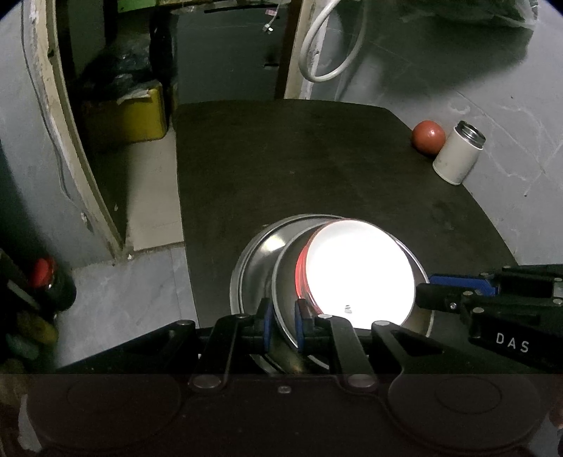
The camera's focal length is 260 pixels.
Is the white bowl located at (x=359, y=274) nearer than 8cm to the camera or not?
nope

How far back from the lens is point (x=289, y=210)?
29.9cm

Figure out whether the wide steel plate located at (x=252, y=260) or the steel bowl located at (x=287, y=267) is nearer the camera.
the steel bowl

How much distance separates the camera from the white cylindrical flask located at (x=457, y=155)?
36.8cm

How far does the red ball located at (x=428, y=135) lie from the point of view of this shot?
41.3cm

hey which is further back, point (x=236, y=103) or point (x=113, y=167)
point (x=113, y=167)

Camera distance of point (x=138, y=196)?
122.2cm

